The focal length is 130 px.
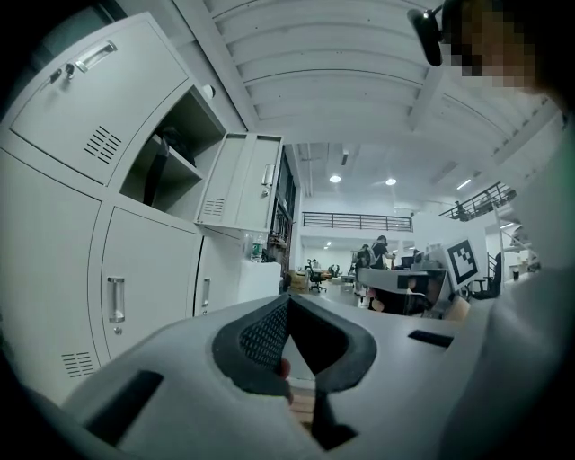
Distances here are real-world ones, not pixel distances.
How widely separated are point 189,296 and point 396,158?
231.92 inches

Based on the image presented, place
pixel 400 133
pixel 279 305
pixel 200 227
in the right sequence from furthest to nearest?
pixel 400 133 > pixel 200 227 > pixel 279 305

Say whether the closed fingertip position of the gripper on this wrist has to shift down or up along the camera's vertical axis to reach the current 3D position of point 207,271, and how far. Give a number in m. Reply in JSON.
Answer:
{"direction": "down", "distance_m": 0.109}

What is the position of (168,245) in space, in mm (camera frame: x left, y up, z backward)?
(331, -49, -304)

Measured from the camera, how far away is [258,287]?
2.667ft

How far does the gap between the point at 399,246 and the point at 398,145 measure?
630.8 centimetres

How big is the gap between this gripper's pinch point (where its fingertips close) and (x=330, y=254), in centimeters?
634.2

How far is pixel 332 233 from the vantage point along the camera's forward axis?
6.155m

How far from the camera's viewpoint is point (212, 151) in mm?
509

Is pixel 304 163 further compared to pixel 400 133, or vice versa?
pixel 304 163

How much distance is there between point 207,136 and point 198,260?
552 millimetres

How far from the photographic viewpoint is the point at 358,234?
6.024m

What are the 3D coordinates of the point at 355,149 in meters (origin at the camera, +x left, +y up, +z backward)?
(-2.223, 2.594, -3.848)

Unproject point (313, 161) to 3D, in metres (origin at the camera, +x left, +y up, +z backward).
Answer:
(-0.937, 2.486, -4.701)

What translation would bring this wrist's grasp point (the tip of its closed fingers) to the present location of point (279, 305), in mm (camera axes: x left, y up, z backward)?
(14, -2, 21)

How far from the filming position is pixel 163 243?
287mm

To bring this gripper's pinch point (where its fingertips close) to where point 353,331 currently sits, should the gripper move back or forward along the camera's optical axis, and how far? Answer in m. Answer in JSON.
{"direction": "back", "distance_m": 0.060}

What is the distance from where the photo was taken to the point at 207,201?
43.5cm

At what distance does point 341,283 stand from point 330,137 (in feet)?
18.693

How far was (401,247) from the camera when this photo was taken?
5.468 m

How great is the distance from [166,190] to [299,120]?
150.5 centimetres

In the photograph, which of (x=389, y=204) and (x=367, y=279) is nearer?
(x=367, y=279)

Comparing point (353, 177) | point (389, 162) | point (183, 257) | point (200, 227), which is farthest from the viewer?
point (353, 177)

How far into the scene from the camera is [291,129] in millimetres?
1287

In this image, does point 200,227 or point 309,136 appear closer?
point 200,227

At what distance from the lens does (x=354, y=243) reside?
5996 mm

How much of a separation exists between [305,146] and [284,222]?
2609 mm
